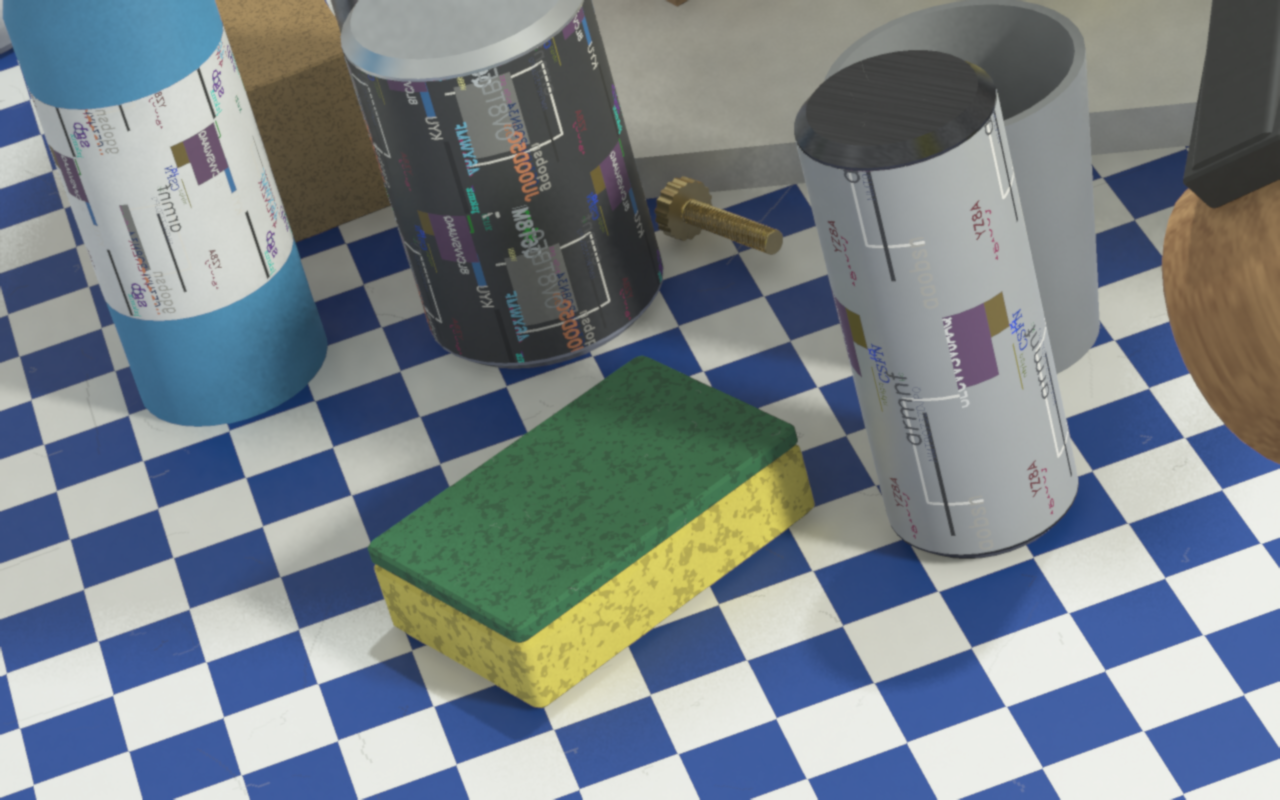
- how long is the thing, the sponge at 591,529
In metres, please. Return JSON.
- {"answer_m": 0.11}
